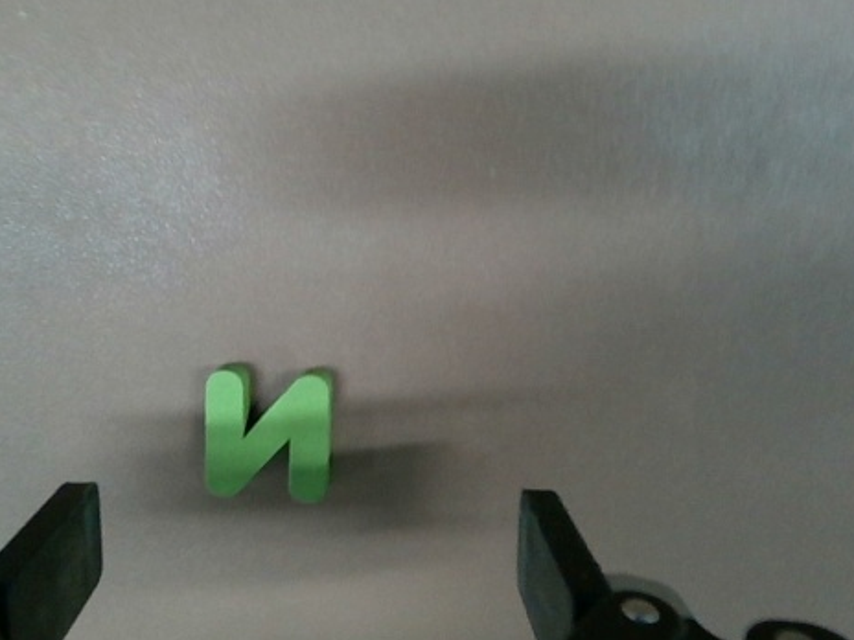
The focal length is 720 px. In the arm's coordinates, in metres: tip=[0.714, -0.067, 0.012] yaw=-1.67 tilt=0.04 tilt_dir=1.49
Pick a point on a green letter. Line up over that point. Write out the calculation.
Green letter: at (299, 422)
Where the gripper would land: (314, 506)
Error right in the picture ≈ -0.003 m
Error up in the picture ≈ 0.022 m
Picture right, in the arm's axes = (cos(yaw), sin(yaw)) = (cos(-1.67), sin(-1.67)) = (-0.099, -0.995)
Picture up, in the arm's axes = (-sin(yaw), cos(yaw)) = (0.995, -0.099)
Move = error right × picture right + error up × picture up = -0.003 × (-0.099, -0.995) + 0.022 × (0.995, -0.099) = (0.022, 0.001) m
Goal = tip + move = (0.714, -0.067) + (0.022, 0.001) = (0.736, -0.066) m
Length of the move = √(0.022² + 0.001²) = 0.022 m
Lined up before the move (within 0.02 m)? 0.022 ≥ 0.02, so no
